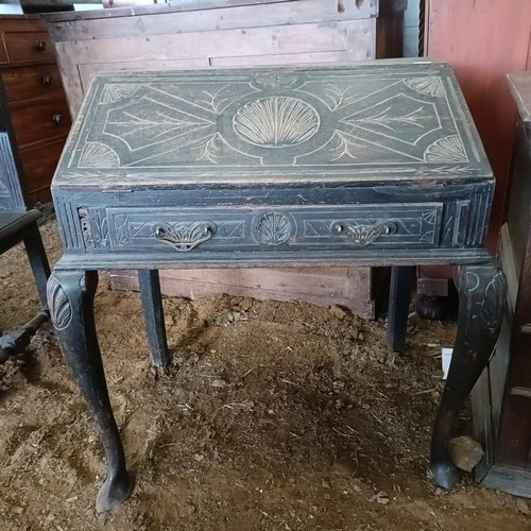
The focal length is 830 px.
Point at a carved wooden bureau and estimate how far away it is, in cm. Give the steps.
Position in the image: (271, 201)
Edges: (57, 213), (491, 185)
Size in pixels = √((491 − 57)² + (213 − 185)²) = 435 px
Physical size ≈ 85.4 cm
Distance from the camera = focal length × physical size / size in pixels = 830 × 85.4 / 435 = 162.9 cm
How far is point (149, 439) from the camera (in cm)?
208.6
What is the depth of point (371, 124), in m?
1.679
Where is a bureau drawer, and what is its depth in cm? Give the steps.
Position in the image: (262, 228)
Edges: (81, 232), (441, 222)
Size in pixels = √((441 − 81)² + (232 − 222)²) = 360 px
Physical size ≈ 70.1 cm
Distance from the camera = focal length × physical size / size in pixels = 830 × 70.1 / 360 = 161.6 cm
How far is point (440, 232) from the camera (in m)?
1.603
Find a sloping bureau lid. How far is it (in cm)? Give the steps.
Position in the image: (274, 127)
Edges: (70, 134), (472, 121)
Size in pixels = √((472 − 70)² + (134 − 121)²) = 402 px
Physical size ≈ 81.4 cm
Distance from the camera = focal length × physical size / size in pixels = 830 × 81.4 / 402 = 168.1 cm
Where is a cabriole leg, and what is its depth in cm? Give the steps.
Position in the image: (89, 372)
Edges: (64, 272), (121, 501)
Size in pixels = √((121 − 64)² + (501 − 272)²) = 236 px
Physical size ≈ 48.7 cm
Distance from the camera = focal length × physical size / size in pixels = 830 × 48.7 / 236 = 171.3 cm
